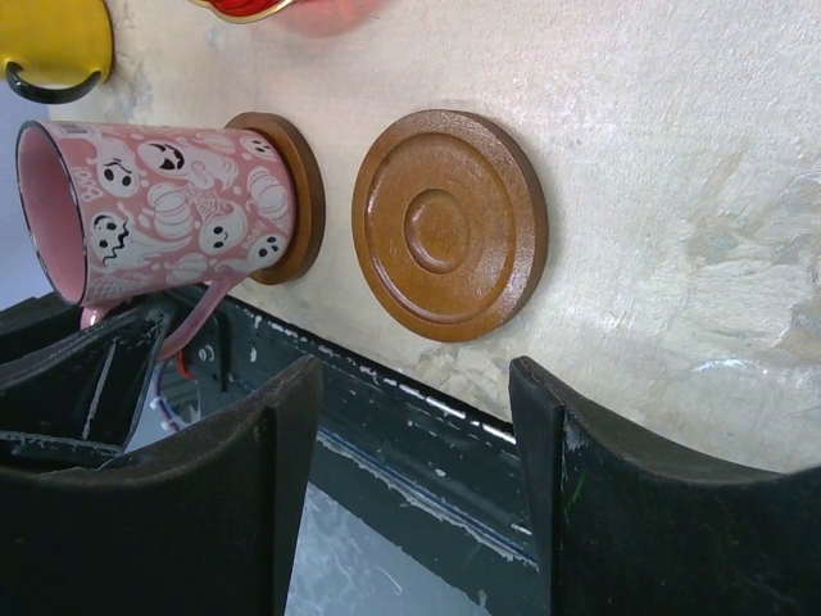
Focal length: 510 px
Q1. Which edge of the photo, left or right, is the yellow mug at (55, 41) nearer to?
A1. left

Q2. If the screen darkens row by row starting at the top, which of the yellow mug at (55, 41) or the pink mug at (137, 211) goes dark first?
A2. the yellow mug

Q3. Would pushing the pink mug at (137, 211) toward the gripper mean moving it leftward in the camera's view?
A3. no

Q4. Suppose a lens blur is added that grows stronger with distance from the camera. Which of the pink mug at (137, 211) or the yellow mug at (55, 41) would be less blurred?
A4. the pink mug

